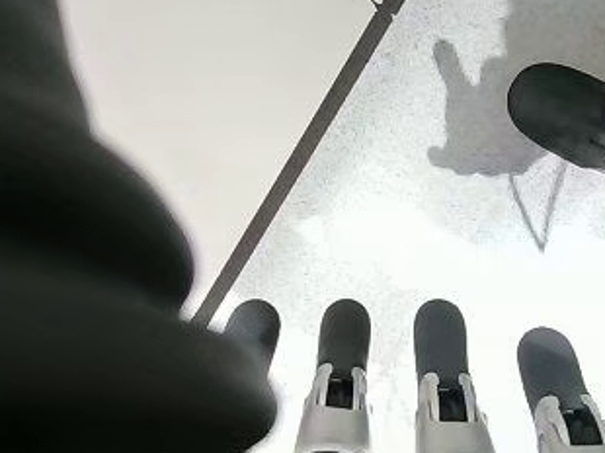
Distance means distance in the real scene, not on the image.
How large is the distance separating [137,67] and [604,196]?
0.390 metres

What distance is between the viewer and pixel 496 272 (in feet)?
1.706

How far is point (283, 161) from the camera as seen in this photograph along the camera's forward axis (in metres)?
0.495

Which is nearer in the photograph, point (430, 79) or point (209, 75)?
point (209, 75)

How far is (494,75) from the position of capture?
1.718ft

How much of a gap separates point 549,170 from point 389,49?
7.10 inches

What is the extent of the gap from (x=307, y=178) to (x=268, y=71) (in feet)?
0.589

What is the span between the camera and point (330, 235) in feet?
1.864

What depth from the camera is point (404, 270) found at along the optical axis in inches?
21.54

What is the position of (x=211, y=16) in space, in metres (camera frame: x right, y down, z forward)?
(-0.047, -0.110, 0.332)

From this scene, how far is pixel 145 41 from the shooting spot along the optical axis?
302 millimetres

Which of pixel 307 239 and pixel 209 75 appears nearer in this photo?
pixel 209 75

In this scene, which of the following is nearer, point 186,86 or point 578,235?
point 186,86

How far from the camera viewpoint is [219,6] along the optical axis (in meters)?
0.333

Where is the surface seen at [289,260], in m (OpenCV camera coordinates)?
(-0.011, 0.034, 0.577)

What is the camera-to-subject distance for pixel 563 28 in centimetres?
50.7

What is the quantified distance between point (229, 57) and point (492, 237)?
11.36 inches

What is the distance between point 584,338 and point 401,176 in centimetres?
22.0

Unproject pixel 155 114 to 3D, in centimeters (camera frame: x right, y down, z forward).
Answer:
(-7.9, -6.0, 33.5)

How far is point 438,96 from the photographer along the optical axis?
539 mm

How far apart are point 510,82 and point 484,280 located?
173 millimetres
